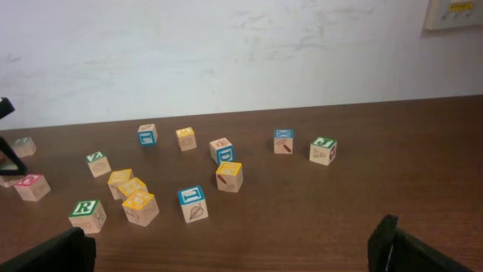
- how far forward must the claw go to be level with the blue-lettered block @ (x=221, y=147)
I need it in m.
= 0.324
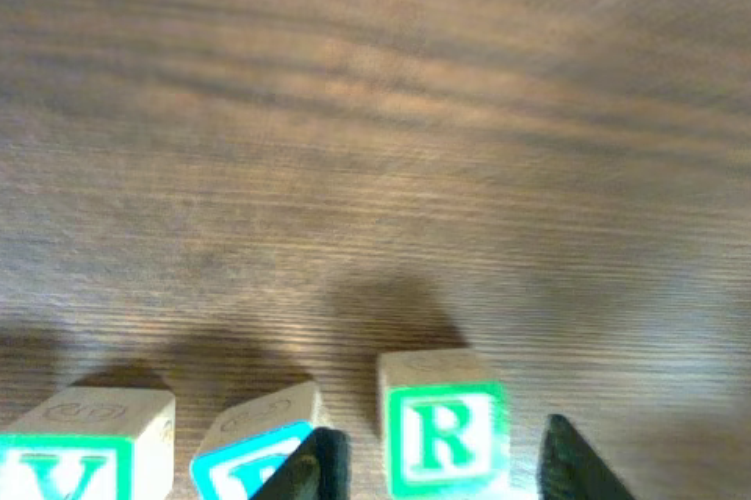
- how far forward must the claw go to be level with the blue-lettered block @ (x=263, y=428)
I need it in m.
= 0.025
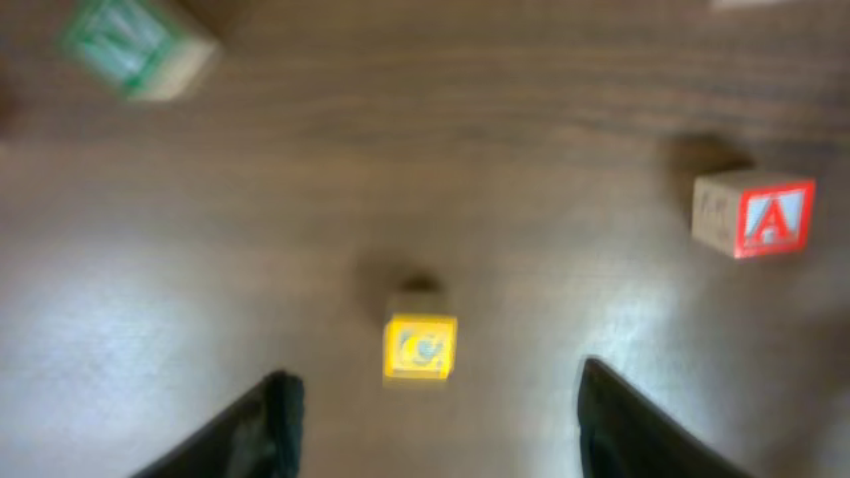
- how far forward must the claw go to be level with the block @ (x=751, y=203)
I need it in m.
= 0.084
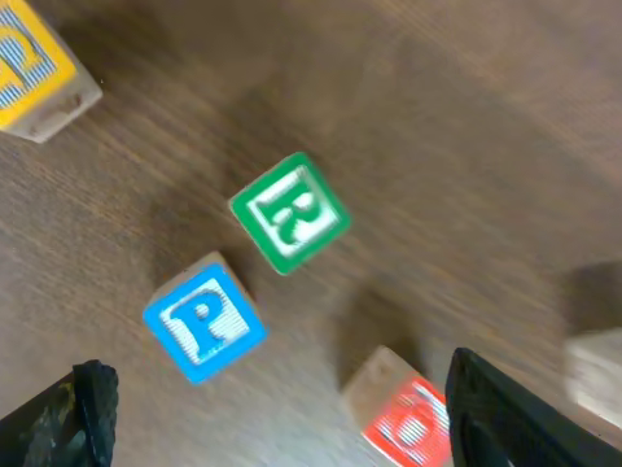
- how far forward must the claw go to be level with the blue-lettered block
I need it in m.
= 0.043
